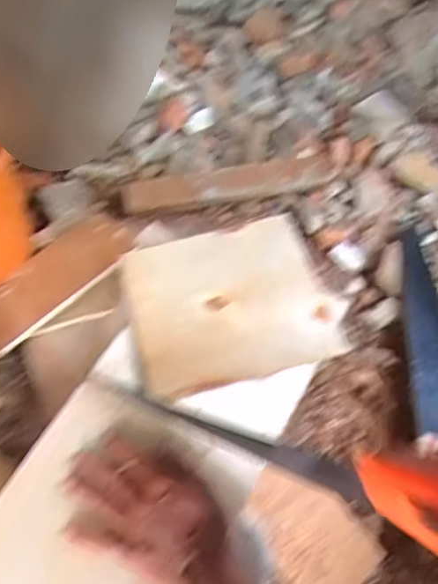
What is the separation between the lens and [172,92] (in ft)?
3.50

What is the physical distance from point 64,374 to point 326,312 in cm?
33.9

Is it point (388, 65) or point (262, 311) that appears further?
point (388, 65)

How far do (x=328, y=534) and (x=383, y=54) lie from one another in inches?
38.60

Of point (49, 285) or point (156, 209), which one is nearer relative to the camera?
point (49, 285)

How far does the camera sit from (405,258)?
83.5cm

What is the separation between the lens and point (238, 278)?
65.6 cm

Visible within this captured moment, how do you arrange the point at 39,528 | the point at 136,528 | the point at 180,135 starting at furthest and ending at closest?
1. the point at 180,135
2. the point at 39,528
3. the point at 136,528

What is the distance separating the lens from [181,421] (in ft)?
1.88

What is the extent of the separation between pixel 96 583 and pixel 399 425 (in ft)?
1.31

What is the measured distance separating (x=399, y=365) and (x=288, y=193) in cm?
35.1

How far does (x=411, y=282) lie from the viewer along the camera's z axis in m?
0.83

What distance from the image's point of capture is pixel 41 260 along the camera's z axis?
2.493ft

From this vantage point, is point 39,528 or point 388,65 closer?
point 39,528

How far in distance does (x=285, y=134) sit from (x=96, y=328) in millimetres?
536

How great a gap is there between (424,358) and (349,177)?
35.7 centimetres

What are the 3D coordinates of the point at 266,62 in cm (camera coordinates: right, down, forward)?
(10.2, -49.4, 119.8)

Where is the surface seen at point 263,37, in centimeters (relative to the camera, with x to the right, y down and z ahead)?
(10.5, -60.7, 133.3)

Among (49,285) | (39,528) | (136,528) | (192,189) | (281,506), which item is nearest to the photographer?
(136,528)

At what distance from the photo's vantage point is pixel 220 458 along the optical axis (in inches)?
21.78

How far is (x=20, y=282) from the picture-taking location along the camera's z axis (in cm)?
76.1

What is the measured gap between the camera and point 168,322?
24.59 inches

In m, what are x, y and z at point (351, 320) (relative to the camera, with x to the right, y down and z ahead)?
(0.193, 0.041, 0.801)
